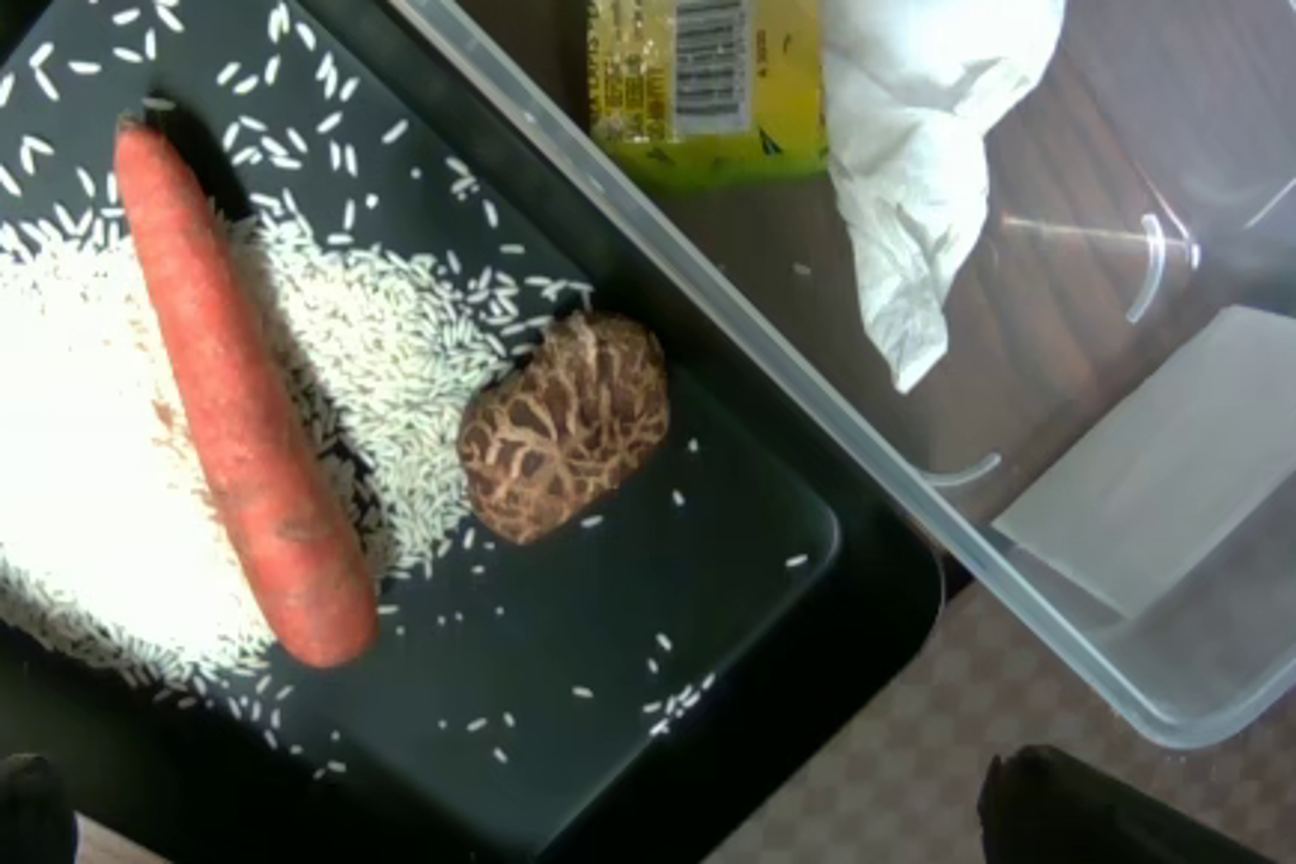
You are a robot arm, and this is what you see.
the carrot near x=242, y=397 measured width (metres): 0.024
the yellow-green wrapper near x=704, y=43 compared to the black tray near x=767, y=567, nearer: yellow-green wrapper
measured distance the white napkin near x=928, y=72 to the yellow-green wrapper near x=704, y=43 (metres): 0.058
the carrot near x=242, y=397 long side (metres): 0.132
